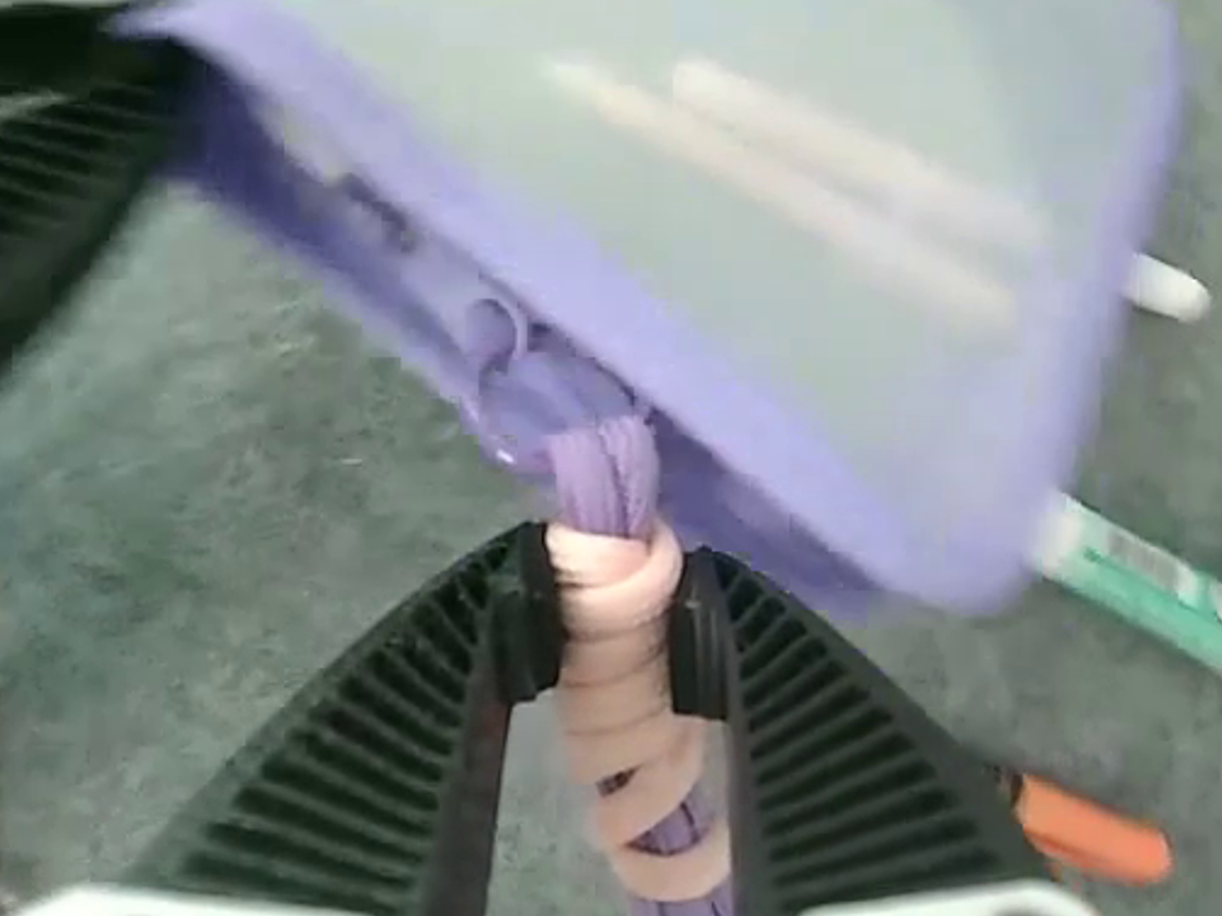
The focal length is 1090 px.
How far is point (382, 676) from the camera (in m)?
0.103
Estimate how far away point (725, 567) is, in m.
0.124
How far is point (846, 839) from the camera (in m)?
0.085
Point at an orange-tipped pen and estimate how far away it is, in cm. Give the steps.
Location: (1087, 837)
Edges: (1073, 866), (1099, 805)
Span in the image = √((1099 − 1073)² + (866 − 805)²) = 66 px
Actual span ≈ 1.6 cm
Distance from the camera = focal length × actual span / span in the image = 1090 × 1.6 / 66 = 26.4 cm
